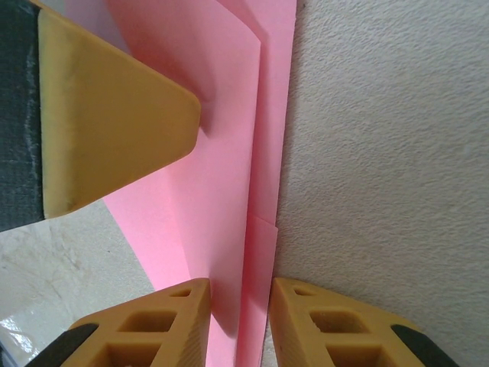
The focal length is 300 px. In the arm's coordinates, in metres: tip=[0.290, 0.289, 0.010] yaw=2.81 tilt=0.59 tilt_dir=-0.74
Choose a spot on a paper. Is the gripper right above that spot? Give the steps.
Paper: at (180, 217)
Spot straight below the gripper: (245, 290)
Gap right in the image ≈ -0.028 m
Gap up in the image ≈ 0.018 m
Image right, in the arm's axes = (cos(yaw), sin(yaw)) = (cos(2.81), sin(2.81)) = (-0.946, 0.326)
Image up, in the arm's axes = (-sin(yaw), cos(yaw)) = (-0.326, -0.946)
Move = gap right × image right + gap up × image up = -0.028 × (-0.946, 0.326) + 0.018 × (-0.326, -0.946) = (0.021, -0.026) m
New position = tip + move = (0.290, 0.289) + (0.021, -0.026) = (0.311, 0.263) m
Length of the move = √(0.021² + (-0.026)²) = 0.033 m
Lined up (within 0.02 m)? 0.033 ≥ 0.02, so no
